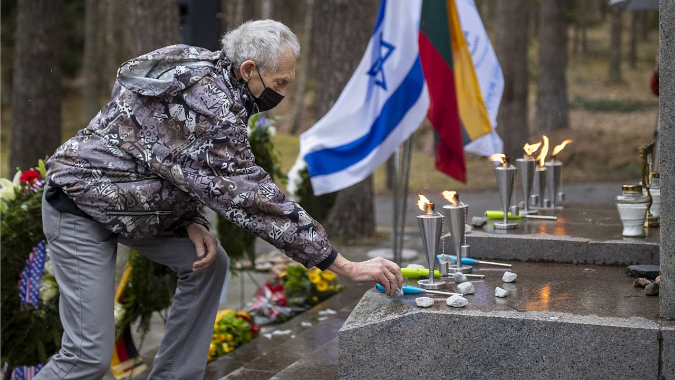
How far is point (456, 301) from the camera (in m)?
2.83
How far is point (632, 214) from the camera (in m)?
3.82
